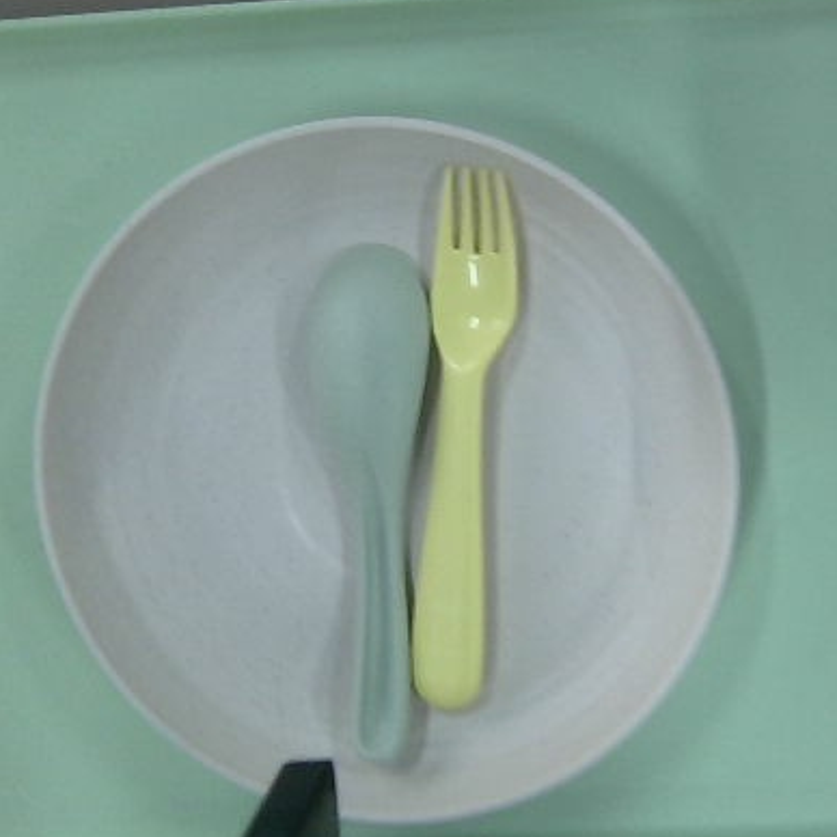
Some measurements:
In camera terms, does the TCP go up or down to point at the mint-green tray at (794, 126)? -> up
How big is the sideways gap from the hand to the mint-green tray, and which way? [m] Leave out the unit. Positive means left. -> -0.058
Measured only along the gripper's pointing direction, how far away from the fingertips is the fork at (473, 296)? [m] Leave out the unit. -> 0.140
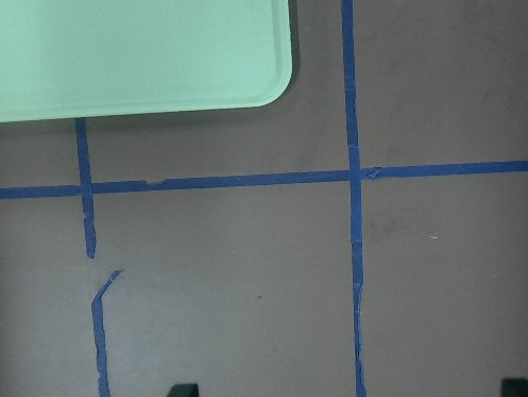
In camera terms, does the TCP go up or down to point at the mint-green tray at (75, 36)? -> up
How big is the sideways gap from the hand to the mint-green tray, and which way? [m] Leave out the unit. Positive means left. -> +0.219
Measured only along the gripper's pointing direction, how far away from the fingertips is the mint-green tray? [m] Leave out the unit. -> 0.287
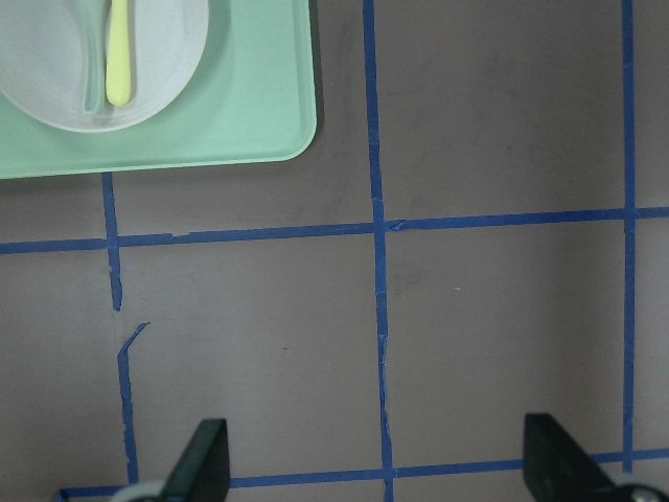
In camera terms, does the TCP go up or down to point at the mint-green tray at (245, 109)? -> up
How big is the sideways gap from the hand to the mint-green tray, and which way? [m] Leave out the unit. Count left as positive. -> +0.096
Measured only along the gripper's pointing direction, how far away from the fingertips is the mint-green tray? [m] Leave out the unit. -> 0.290
